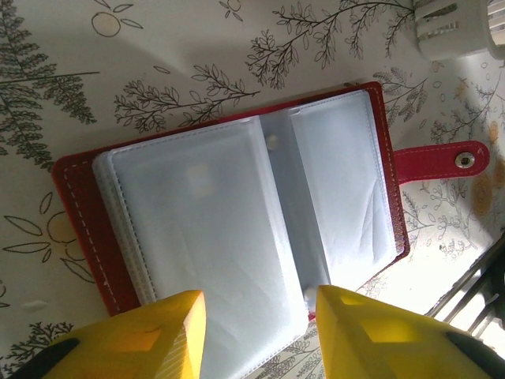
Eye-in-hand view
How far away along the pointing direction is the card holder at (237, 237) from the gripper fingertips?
Close to 25 mm.

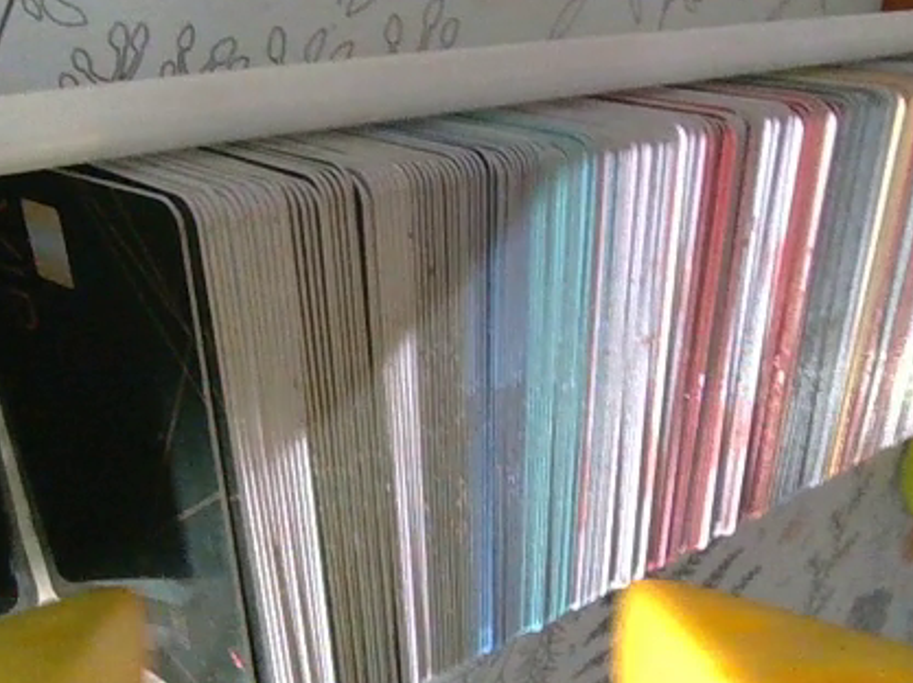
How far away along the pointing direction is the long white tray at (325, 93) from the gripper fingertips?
Close to 37 mm.

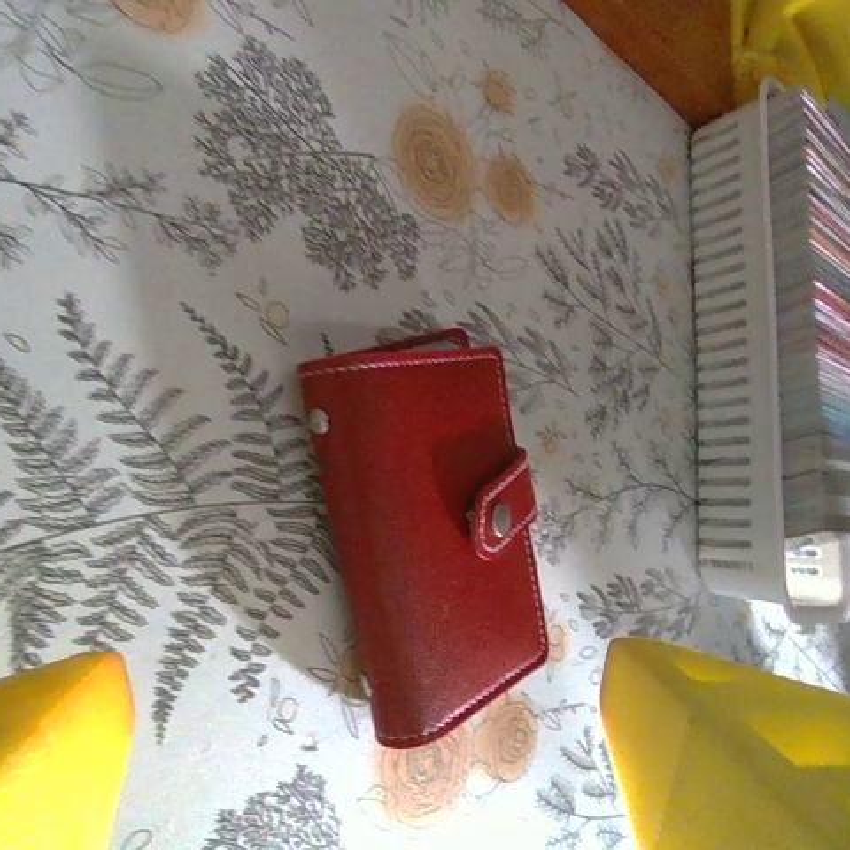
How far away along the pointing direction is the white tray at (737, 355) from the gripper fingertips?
Close to 245 mm.

